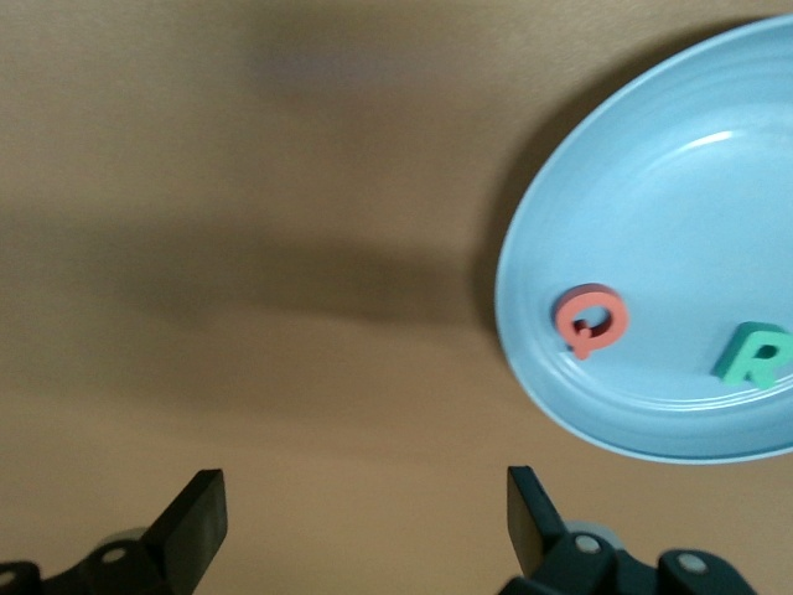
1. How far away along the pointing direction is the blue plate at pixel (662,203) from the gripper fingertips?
Roughly 4.8 cm.
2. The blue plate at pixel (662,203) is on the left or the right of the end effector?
Going by the photo, right.
